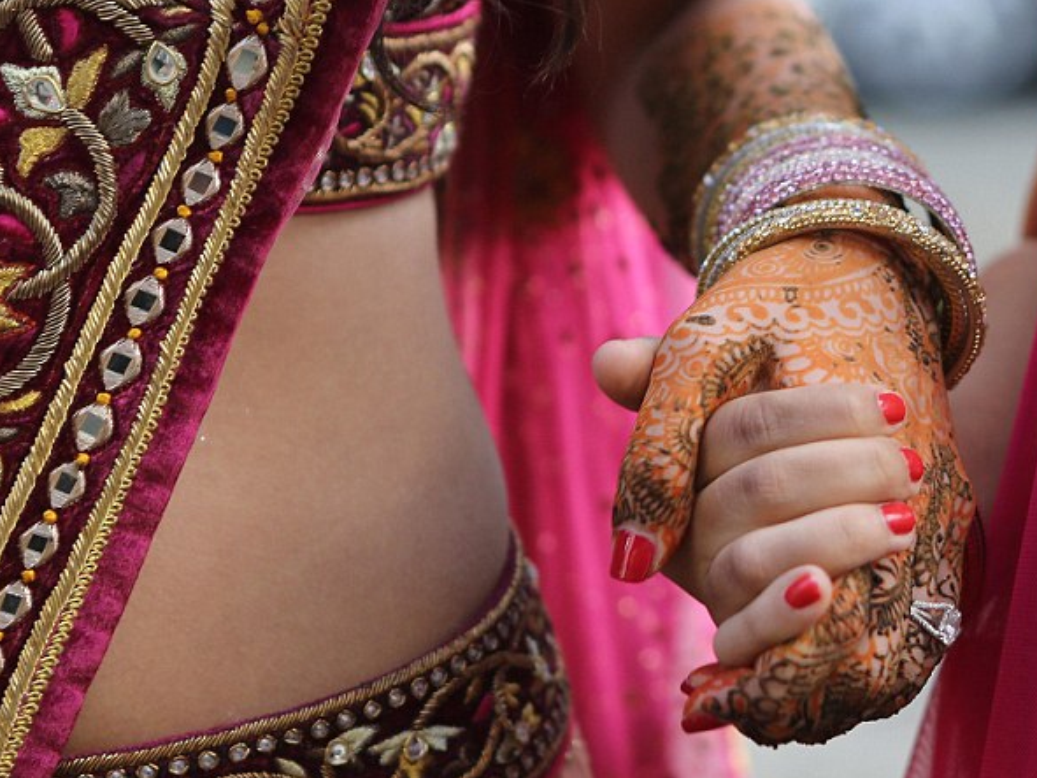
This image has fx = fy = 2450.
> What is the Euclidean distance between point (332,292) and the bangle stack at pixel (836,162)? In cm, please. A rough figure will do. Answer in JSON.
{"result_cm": 15}
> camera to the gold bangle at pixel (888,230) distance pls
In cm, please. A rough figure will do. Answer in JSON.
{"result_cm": 66}
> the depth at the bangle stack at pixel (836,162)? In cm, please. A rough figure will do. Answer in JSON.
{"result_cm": 70}
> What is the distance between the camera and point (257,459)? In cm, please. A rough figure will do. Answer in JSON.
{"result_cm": 67}
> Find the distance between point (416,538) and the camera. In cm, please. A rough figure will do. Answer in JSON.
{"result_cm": 70}
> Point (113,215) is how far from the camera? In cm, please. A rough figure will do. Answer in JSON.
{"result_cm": 63}
